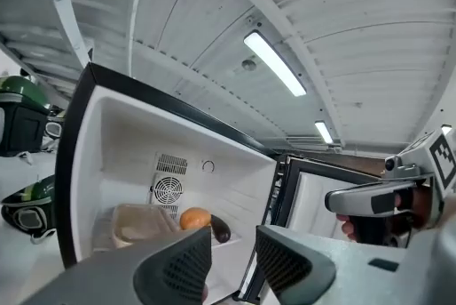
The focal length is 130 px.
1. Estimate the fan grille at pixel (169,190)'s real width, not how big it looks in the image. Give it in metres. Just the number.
0.082
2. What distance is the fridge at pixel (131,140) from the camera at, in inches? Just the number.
11.1
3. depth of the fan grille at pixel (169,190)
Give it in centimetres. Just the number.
35.9
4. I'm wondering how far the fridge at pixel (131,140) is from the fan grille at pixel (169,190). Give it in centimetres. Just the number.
16.9
